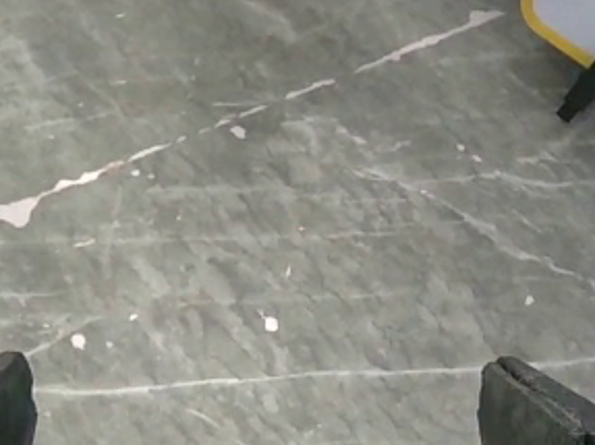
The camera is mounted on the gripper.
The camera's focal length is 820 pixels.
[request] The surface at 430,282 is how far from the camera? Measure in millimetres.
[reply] 415
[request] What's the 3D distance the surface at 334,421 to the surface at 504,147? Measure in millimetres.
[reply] 179
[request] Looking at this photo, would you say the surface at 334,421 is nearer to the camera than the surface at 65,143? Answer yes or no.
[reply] Yes
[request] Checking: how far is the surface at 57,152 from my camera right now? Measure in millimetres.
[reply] 440
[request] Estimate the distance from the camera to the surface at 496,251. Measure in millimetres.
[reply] 423
